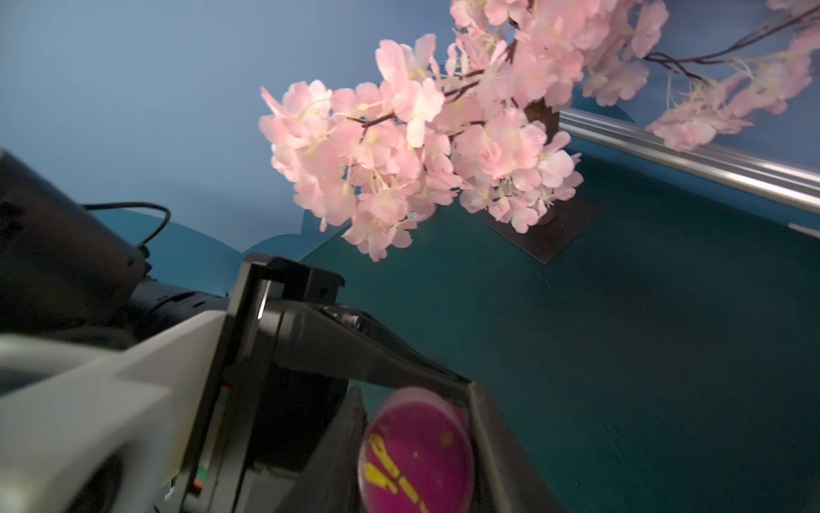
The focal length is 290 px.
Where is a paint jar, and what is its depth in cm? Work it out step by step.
Location: (417, 452)
Edge pixels: (360, 449), (472, 449)
Span in the image = 472 − 360 = 112 px
True span ≈ 2.5 cm
Distance from the camera = focal length × true span ÷ span in the image = 290 × 2.5 ÷ 112 = 6.5 cm
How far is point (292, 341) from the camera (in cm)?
10.9
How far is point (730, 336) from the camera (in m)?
0.323
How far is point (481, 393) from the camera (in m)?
0.077
